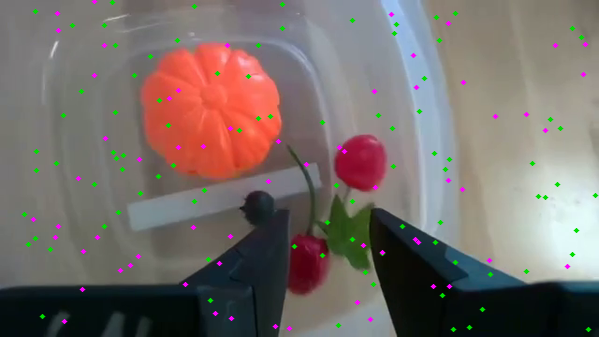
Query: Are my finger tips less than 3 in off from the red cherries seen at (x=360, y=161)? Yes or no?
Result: yes
